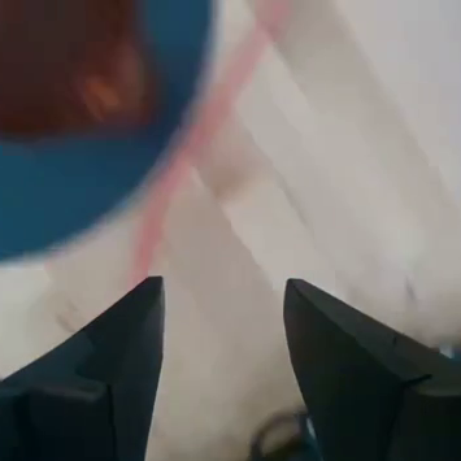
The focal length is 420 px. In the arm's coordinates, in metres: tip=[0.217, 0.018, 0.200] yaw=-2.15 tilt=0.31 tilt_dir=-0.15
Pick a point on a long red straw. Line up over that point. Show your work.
Long red straw: at (217, 108)
Spot straight below the gripper: (238, 232)
Offset right in the picture ≈ -0.017 m
Offset up in the picture ≈ 0.093 m
Picture right, in the arm's axes = (cos(yaw), sin(yaw)) = (cos(-2.15), sin(-2.15)) = (-0.547, -0.837)
Picture up, in the arm's axes = (-sin(yaw), cos(yaw)) = (0.837, -0.547)
Move = offset right × picture right + offset up × picture up = -0.017 × (-0.547, -0.837) + 0.093 × (0.837, -0.547) = (0.087, -0.037) m
New position = tip + move = (0.217, 0.018) + (0.087, -0.037) = (0.304, -0.019) m
Distance to move = √(0.087² + (-0.037)²) = 0.095 m
Lined up already (within 0.02 m)? 0.095 ≥ 0.02, so no
